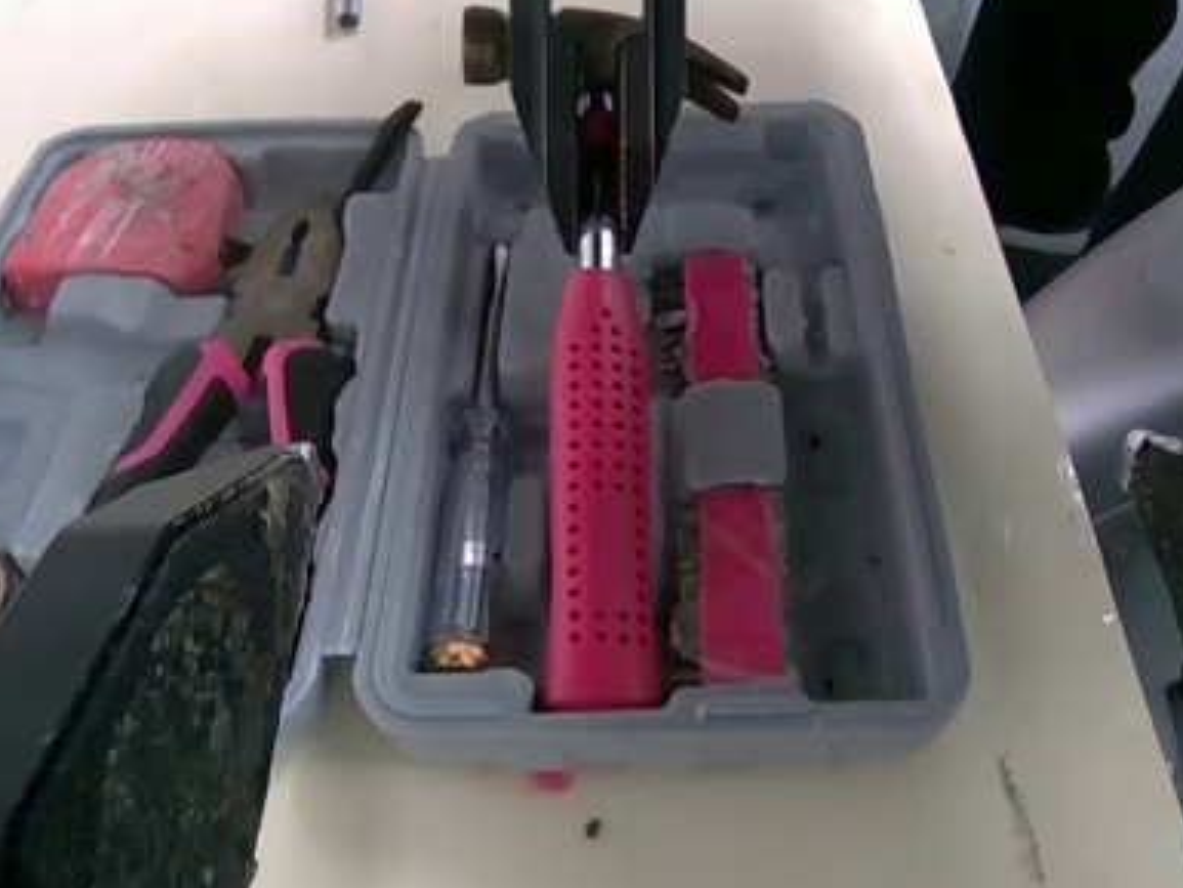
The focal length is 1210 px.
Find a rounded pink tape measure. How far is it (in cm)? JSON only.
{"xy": [106, 219], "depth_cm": 33.9}
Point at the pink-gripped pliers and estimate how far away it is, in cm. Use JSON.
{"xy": [241, 342], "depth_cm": 30.7}
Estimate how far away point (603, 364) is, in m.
0.277
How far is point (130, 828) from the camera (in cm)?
6.4
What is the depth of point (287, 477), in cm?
9.4
